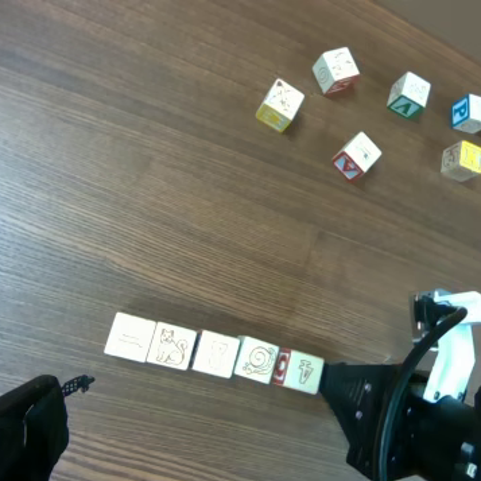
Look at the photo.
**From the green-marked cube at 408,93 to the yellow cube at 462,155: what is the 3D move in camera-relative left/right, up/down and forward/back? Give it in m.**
0.059 m right, then 0.061 m down, then 0.009 m forward.

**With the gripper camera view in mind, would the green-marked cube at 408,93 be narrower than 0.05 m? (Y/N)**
Y.

